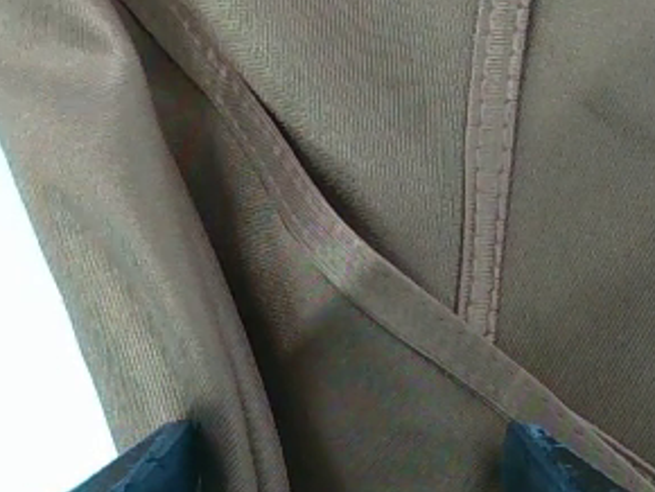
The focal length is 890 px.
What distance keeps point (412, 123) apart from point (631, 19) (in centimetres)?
4.1

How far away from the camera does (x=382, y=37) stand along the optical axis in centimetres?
16.2

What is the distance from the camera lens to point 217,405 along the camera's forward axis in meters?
0.147

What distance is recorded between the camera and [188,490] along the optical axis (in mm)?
141

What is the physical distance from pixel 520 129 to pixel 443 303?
0.109 feet

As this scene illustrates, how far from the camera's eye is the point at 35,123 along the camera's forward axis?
0.164 metres

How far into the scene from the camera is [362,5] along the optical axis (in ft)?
0.533

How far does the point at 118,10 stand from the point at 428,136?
0.063 m

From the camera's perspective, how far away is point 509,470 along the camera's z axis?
0.150 m

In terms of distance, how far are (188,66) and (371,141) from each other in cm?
3.7

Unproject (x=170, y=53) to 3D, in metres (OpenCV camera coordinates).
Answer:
(-0.029, -0.035, 0.169)

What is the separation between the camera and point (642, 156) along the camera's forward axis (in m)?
0.154

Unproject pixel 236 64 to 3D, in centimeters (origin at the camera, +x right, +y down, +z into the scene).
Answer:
(-1.6, -3.3, 16.5)

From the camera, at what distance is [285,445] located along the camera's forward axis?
161 millimetres

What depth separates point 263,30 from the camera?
16.4 centimetres

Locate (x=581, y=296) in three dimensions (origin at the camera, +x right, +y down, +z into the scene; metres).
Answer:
(0.044, 0.009, 0.154)

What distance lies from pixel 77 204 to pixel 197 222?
2.1cm

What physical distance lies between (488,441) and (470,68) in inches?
2.59
